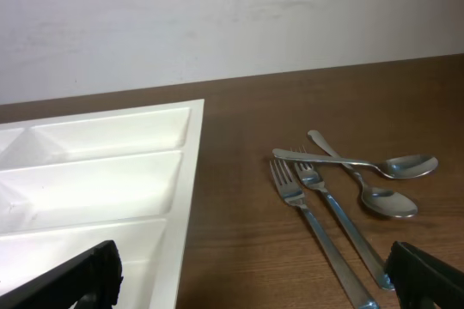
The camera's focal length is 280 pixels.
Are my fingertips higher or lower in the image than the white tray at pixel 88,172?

Lower.

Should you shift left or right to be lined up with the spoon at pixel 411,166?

Right.

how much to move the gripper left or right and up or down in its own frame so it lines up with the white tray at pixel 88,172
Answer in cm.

Left by 20.1cm; down by 9.0cm.

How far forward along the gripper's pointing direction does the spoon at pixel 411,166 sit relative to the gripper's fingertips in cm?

21.7cm.

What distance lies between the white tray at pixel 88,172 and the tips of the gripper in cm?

31.3cm.

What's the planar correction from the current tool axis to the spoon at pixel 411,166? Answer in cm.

Right by 18.3cm; down by 7.7cm.

